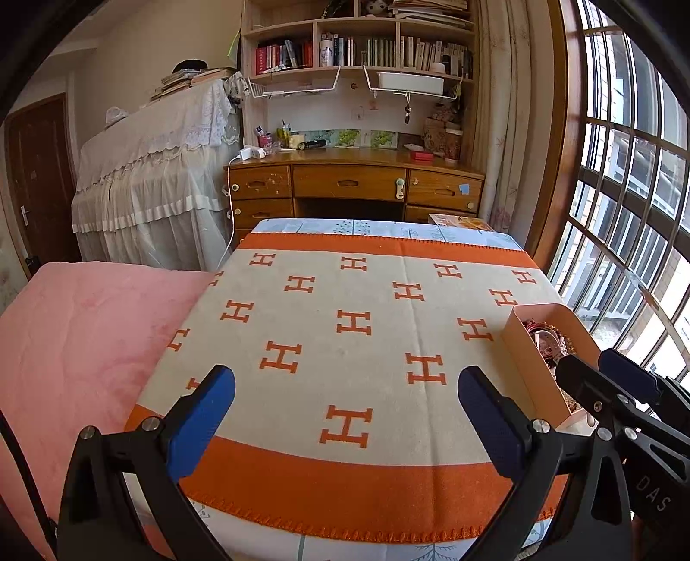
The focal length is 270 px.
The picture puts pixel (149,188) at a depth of 1.045 m.
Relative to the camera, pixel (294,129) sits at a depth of 1.376 m.
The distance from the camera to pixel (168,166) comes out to 1.012 m.
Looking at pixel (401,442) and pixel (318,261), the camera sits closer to pixel (401,442).
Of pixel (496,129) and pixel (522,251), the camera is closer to pixel (522,251).
